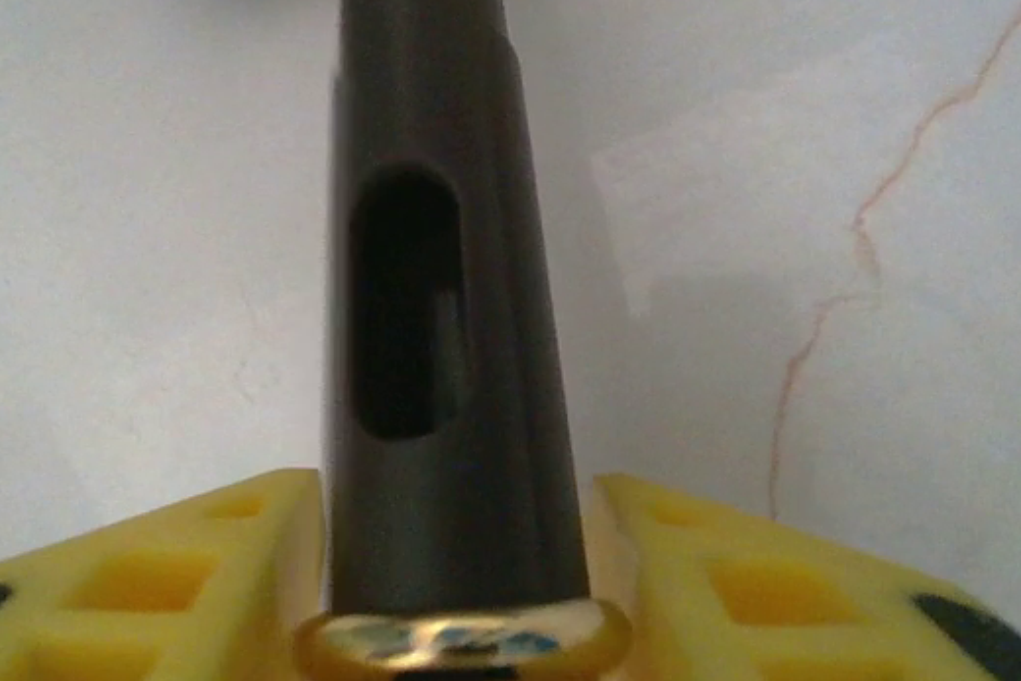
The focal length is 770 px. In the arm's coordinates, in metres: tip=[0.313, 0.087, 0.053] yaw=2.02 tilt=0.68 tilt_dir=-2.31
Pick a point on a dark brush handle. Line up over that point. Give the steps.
Dark brush handle: pixel (442, 293)
Going straight down, the gripper lands at: (458, 509)
Gap right in the picture: about 0.005 m, after correcting for the viewing angle (in raw pixels, the point is left of the landing spot)
Gap up in the picture: about 0.024 m
Picture right, in the arm's axes = (cos(yaw), sin(yaw)) = (cos(2.02), sin(2.02)) = (-0.434, 0.901)
Picture up, in the arm's axes = (-sin(yaw), cos(yaw)) = (-0.901, -0.434)
Move = gap right * picture right + gap up * picture up = 0.005 * (-0.434, 0.901) + 0.024 * (-0.901, -0.434) = (-0.024, -0.006) m
Goal = tip + move = (0.313, 0.087) + (-0.024, -0.006) = (0.289, 0.081) m
Length of the move = sqrt((-0.024)^2 + (-0.006)^2) = 0.025 m
Already lined up (within 0.02 m)? 0.025 >= 0.02, so no
